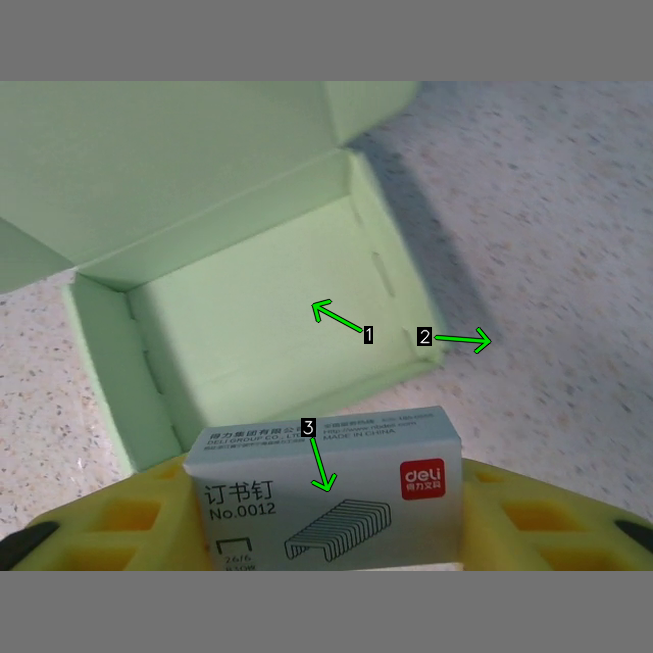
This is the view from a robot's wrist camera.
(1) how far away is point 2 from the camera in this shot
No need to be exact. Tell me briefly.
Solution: Approximately 208 millimetres.
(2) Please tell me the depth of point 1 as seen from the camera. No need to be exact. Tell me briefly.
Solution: I'd estimate 219 millimetres.
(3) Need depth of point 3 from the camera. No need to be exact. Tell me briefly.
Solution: It's roughly 73 millimetres from the lens.
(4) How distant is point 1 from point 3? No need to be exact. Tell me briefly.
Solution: They're about 152 millimetres apart.
